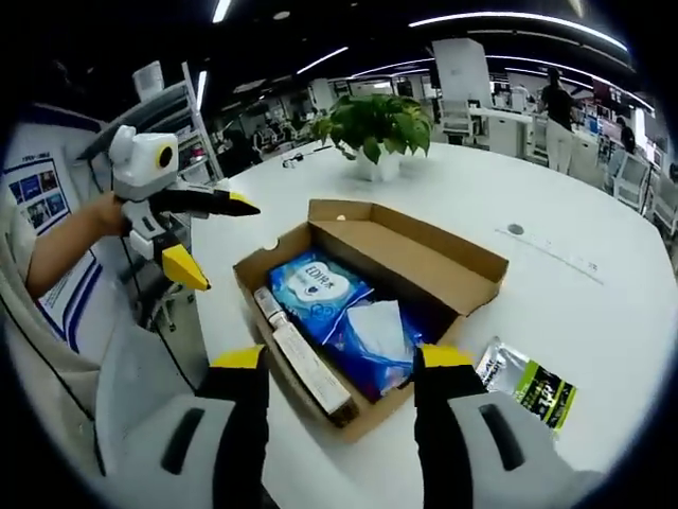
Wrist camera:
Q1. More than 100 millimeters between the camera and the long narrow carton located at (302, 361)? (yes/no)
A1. Yes.

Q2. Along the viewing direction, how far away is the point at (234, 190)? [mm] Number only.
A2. 1099

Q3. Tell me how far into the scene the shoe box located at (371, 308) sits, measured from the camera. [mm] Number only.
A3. 246

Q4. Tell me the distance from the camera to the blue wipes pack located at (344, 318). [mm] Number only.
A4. 250

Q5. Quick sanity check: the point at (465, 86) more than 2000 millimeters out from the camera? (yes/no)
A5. Yes.

